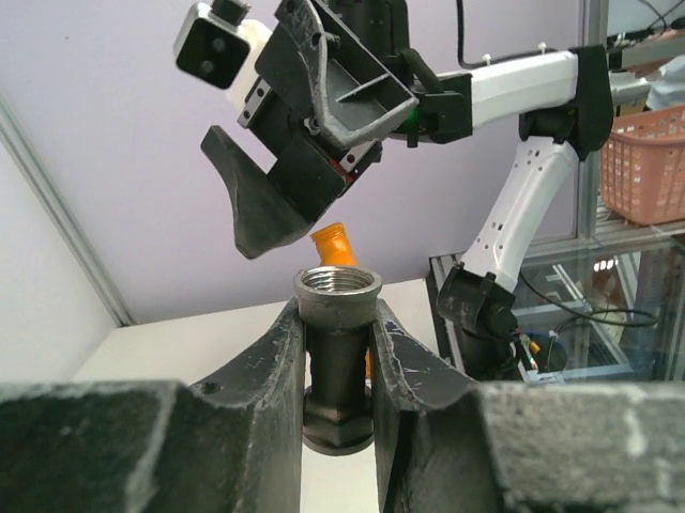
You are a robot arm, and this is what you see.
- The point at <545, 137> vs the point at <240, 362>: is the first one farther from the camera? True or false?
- True
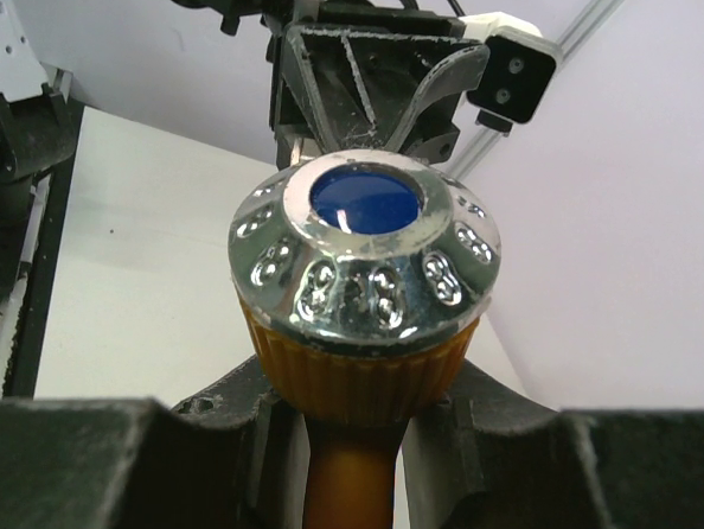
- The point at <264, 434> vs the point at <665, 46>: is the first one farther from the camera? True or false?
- False
